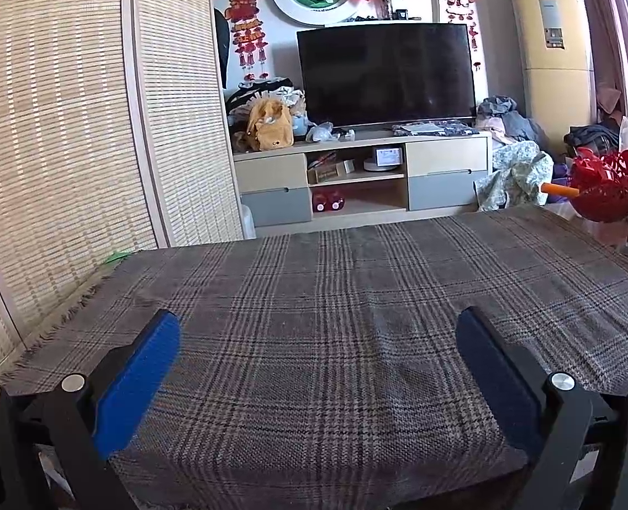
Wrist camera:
### What's the range from the camera to the plaid cloth located at column 320, row 328 (cm)?
41.8 centimeters

